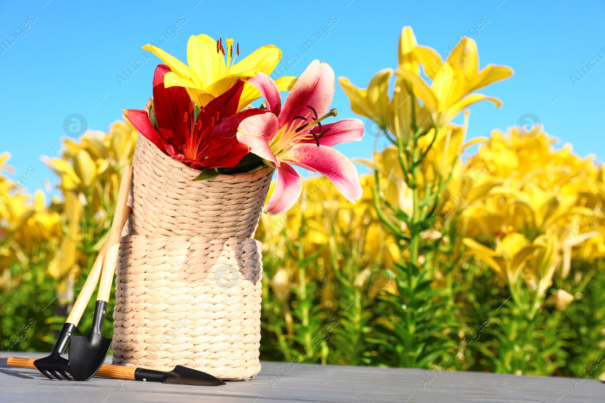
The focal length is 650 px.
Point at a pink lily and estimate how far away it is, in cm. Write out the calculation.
Position in the image: (301, 136)
Opposite edges: (294, 84), (298, 198)
Span in the image = √((298 - 294)² + (198 - 84)²) = 114 px
Actual span ≈ 11.6 cm
Distance from the camera = focal length × actual span / span in the image = 650 × 11.6 / 114 = 66.1 cm
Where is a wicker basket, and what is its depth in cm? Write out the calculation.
Position in the image: (189, 270)
Opposite edges: (187, 167), (193, 368)
Span in the image = √((193 - 187)² + (368 - 167)²) = 201 px
Actual span ≈ 21.2 cm
Distance from the camera = focal length × actual span / span in the image = 650 × 21.2 / 201 = 68.6 cm
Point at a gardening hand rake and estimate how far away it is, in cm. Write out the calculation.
Position in the image: (92, 342)
Opposite edges: (66, 379), (132, 167)
Span in the image = √((132 - 66)² + (379 - 167)²) = 222 px
Actual span ≈ 22.0 cm
Distance from the camera = focal length × actual span / span in the image = 650 × 22.0 / 222 = 64.4 cm
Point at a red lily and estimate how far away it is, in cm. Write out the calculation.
Position in the image: (192, 133)
Opposite edges: (124, 110), (248, 148)
Span in the image = √((248 - 124)² + (148 - 110)²) = 130 px
Actual span ≈ 13.1 cm
Distance from the camera = focal length × actual span / span in the image = 650 × 13.1 / 130 = 65.5 cm
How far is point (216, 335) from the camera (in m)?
0.687
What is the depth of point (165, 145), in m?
0.663
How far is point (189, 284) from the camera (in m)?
0.679
